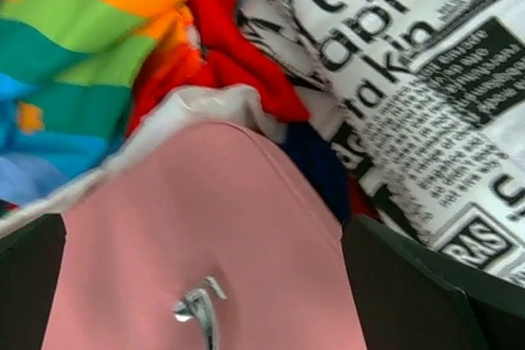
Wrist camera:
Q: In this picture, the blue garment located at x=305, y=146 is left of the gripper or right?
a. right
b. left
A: a. right
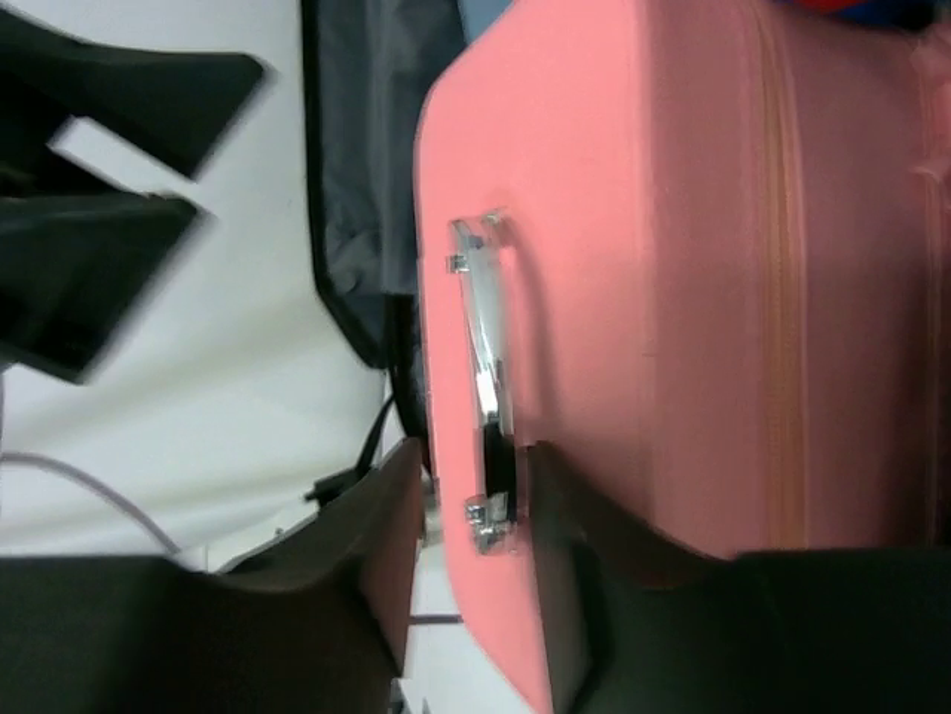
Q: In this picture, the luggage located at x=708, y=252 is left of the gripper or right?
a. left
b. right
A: b. right
